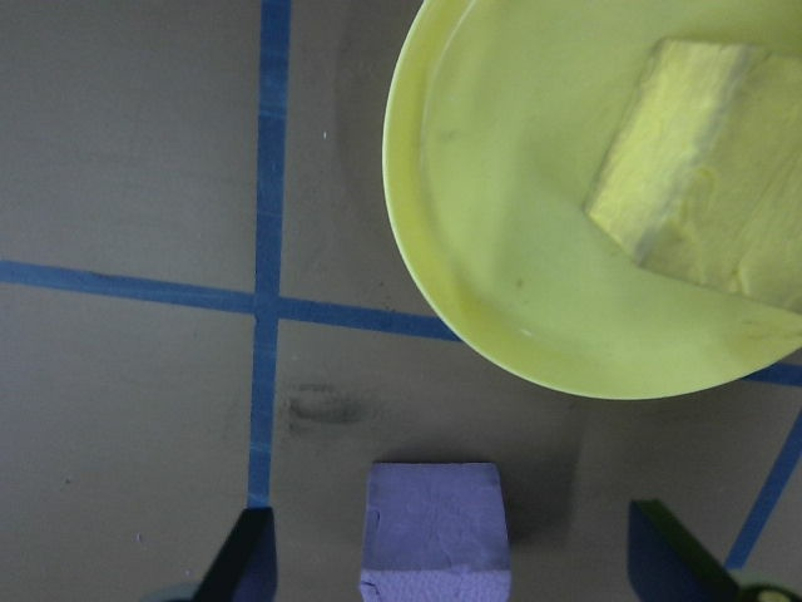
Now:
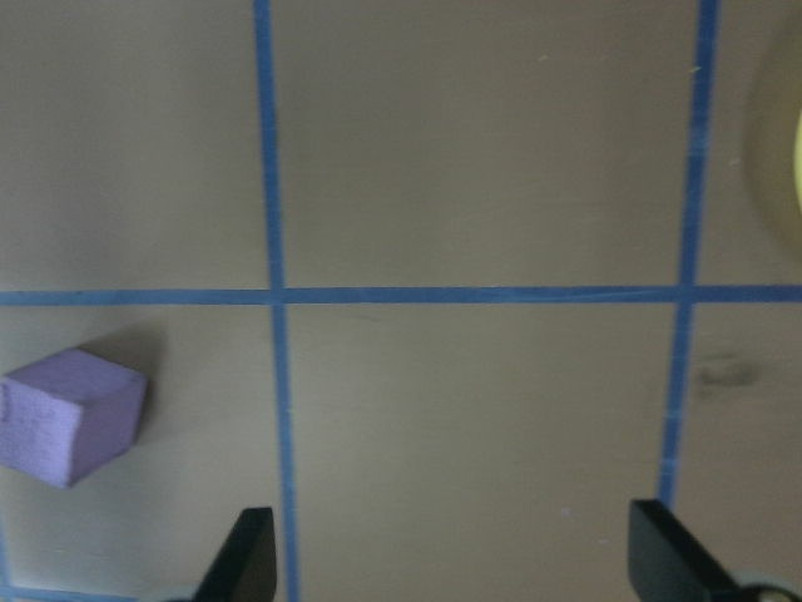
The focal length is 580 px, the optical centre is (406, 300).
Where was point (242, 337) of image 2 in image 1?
out of view
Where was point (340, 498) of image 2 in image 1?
out of view
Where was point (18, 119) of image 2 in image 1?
out of view
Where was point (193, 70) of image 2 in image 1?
out of view
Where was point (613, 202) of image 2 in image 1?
[162, 168]
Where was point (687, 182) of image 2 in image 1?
[262, 154]
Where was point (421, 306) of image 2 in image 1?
out of view
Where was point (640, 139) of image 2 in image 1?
[194, 79]
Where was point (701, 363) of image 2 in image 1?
[289, 392]
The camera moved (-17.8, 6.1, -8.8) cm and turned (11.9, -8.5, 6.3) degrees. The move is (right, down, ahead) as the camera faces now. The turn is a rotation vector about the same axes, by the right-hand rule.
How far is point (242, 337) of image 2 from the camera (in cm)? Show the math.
In image 1: out of view, so can't triangulate
Depth ≈ 38.0 cm
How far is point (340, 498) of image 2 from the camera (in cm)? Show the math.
In image 1: out of view, so can't triangulate
Depth ≈ 39.3 cm
